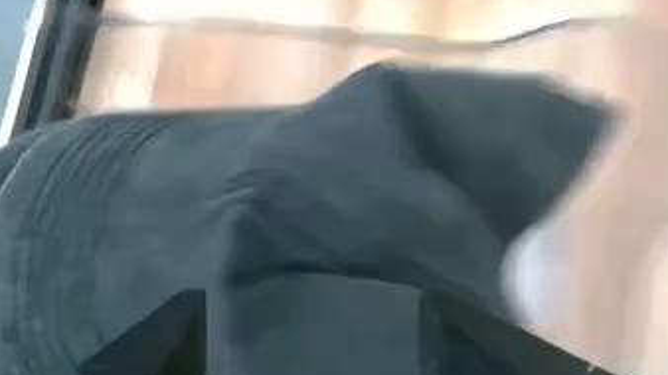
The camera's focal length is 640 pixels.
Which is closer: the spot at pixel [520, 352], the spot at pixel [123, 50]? spot at pixel [520, 352]
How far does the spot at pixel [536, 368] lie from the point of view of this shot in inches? 3
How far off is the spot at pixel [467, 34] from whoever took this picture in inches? 12
